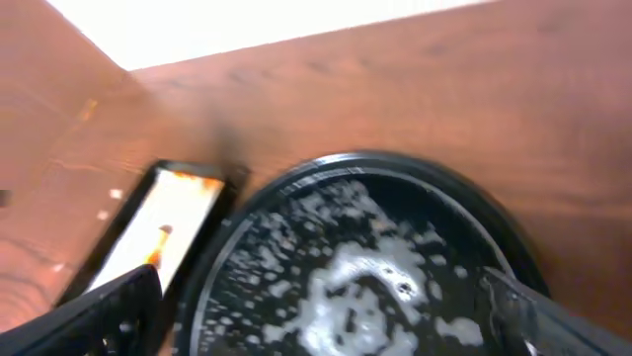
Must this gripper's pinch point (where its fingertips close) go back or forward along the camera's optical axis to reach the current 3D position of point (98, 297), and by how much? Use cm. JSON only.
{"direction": "back", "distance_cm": 2.6}

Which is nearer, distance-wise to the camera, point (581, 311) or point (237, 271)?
point (581, 311)

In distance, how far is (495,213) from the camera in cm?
28.7

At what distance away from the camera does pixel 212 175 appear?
0.477m

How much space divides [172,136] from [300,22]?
330 mm

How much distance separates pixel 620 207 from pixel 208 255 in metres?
0.419

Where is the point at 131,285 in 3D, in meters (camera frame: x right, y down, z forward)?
(-0.045, 0.027, 0.079)

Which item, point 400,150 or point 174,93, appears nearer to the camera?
point 400,150

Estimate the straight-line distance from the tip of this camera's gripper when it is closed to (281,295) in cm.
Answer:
26.7

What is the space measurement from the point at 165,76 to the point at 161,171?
369mm

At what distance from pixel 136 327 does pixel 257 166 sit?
40.4 cm

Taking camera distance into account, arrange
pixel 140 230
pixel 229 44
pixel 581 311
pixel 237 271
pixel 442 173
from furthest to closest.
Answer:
1. pixel 229 44
2. pixel 140 230
3. pixel 237 271
4. pixel 442 173
5. pixel 581 311

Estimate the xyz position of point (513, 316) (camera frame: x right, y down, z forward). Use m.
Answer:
(0.044, 0.031, 0.070)

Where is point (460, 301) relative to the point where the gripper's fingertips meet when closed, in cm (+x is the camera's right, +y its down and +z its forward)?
(12.5, 7.1, 17.5)

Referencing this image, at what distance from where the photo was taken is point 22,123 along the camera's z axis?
78.1 centimetres

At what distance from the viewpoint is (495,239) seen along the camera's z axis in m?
0.280

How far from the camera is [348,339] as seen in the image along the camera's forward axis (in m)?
0.292

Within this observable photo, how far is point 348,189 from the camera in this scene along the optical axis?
37.8 cm

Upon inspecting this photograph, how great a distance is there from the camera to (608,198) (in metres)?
0.268

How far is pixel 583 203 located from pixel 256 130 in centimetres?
42.2

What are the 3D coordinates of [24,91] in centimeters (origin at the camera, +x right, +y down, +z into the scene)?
(-70.9, -20.9, 77.9)

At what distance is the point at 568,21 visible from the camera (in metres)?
0.381

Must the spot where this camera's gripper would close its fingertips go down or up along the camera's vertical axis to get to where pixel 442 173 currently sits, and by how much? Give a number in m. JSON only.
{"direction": "up", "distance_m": 0.038}

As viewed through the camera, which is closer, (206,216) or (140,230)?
(206,216)

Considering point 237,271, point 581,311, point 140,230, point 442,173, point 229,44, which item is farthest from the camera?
point 229,44

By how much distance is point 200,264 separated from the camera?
40.4 centimetres

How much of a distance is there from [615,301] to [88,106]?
1120 mm
